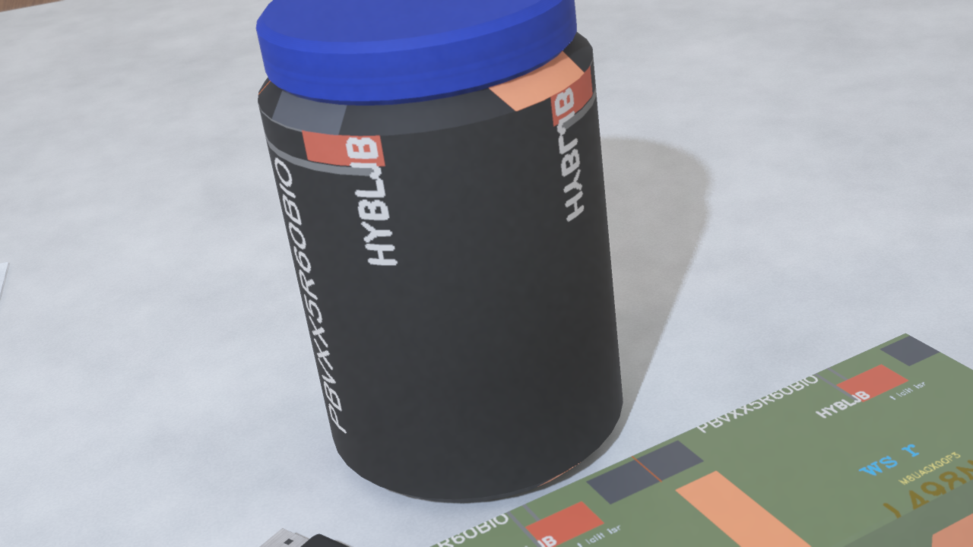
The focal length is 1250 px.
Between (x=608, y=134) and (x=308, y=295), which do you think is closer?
(x=308, y=295)

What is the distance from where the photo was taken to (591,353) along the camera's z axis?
32.3 centimetres

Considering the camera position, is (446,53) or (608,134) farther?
(608,134)

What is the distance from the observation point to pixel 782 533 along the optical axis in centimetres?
25.4

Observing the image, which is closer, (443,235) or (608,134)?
(443,235)

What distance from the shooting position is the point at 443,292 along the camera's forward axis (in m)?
0.295

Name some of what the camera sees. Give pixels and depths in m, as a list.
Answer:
- jar (447, 235): 0.288 m

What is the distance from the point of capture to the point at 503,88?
281mm

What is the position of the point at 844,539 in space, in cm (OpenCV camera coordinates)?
(7.2, 5.3, 25.0)

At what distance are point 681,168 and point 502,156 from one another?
9.15 inches

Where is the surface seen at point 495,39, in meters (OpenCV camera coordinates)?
(0.002, -0.051, 0.275)

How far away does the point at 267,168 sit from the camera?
0.557 metres

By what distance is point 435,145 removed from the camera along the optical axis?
277 millimetres

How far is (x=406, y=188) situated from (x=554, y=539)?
0.084 metres

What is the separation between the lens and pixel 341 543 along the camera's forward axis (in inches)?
12.21

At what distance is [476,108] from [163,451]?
0.525 ft

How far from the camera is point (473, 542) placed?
0.863ft

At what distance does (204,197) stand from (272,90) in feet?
0.801
